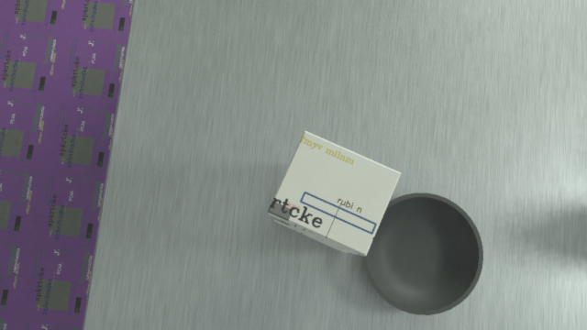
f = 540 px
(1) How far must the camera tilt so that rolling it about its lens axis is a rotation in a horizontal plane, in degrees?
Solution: 8
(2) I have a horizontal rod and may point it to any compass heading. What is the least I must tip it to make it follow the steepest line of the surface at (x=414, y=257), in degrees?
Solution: 0
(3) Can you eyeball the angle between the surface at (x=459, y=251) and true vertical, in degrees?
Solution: 49
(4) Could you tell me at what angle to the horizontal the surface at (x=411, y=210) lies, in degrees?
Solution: 44
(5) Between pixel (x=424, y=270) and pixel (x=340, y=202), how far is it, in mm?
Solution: 145
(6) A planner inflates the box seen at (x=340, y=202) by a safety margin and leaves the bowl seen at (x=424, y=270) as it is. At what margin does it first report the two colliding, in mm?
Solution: 7
